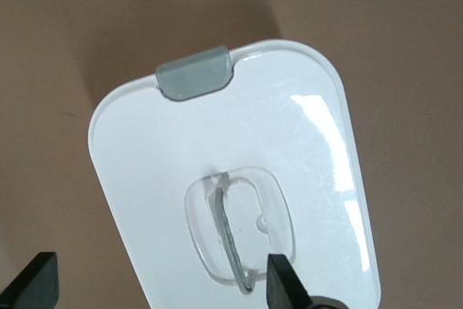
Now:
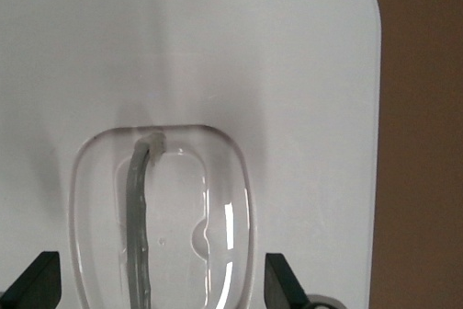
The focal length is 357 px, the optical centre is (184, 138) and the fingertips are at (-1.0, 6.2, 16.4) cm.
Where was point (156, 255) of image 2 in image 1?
[238, 237]
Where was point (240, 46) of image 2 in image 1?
[258, 121]
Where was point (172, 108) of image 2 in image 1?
[229, 161]
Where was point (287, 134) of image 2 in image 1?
[298, 160]
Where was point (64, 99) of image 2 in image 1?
[171, 169]
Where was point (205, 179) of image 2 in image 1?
[256, 193]
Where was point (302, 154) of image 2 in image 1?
[309, 169]
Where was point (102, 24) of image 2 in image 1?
[182, 128]
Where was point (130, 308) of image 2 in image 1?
[231, 267]
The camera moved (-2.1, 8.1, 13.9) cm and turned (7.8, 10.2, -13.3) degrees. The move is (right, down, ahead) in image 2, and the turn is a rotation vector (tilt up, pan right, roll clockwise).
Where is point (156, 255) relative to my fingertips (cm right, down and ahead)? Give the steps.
In image 1: (238, 237)
Lens distortion: small
With the camera's turn undone = (238, 237) rotated by (-7.8, -10.2, 13.3) degrees = (145, 294)
Shift in y = 294 - 255 = 39 px
Pixels from centre = 294 - 138 = 156 px
Depth = (focal length * move down - pixels from centre * move ahead) / shift = (357 * 8.1 - 156 * 13.9) / 39 = (2891.7 - 2168.4) / 39 = 723.3 / 39 = 18.5 cm
Right of the camera = (x - centre x) * depth / focal length = (156 - 184) * 18.5 / 357 = -1.5 cm
Down from the camera = (y - centre y) * depth / focal length = (255 - 138) * 18.5 / 357 = 6.1 cm
Offset = (right, down, depth) - fingertips = (-1.5, 6.1, 18.5) - (-1.0, 6.2, 16.4) = (-0.5, -0.1, 2.1) cm
Between the fingers? no
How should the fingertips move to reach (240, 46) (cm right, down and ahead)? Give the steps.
In image 1: (258, 121)
Lens distortion: small
With the camera's turn undone = (258, 121) rotated by (-7.8, -10.2, 13.3) degrees = (190, 179)
Shift in y = 179 - 46 = 133 px
Pixels from centre = 179 - 138 = 41 px
Depth = (focal length * move down - pixels from centre * move ahead) / shift = (357 * 8.1 - 41 * 13.9) / 133 = (2891.7 - 569.9) / 133 = 2321.8 / 133 = 17.5 cm
Right of the camera = (x - centre x) * depth / focal length = (240 - 184) * 17.5 / 357 = 2.7 cm
Down from the camera = (y - centre y) * depth / focal length = (46 - 138) * 17.5 / 357 = -4.5 cm
Offset = (right, down, depth) - fingertips = (2.7, -4.5, 17.5) - (-1.0, 6.2, 16.4) = (3.7, -10.7, 1.1) cm
Between the fingers? no
